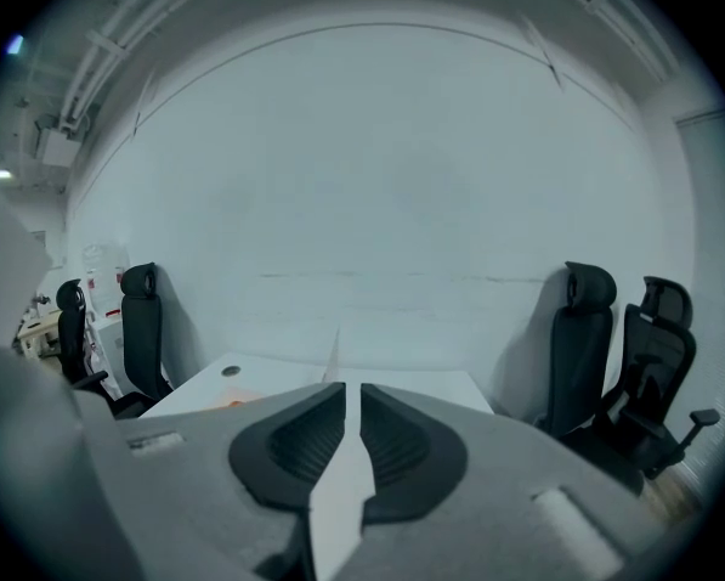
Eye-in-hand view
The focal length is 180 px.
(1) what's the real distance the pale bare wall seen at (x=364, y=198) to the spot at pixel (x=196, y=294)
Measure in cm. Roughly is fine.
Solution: I get 78 cm.
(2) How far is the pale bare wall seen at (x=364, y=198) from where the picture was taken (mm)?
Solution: 512 mm from the camera.
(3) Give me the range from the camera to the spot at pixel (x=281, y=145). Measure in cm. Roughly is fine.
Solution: That's 49 cm.
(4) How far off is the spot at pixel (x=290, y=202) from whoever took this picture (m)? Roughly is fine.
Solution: 0.53 m.
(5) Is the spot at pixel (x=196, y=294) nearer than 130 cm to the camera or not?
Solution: yes
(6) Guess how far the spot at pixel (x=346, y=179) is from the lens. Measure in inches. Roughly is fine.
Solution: That's 20 in.
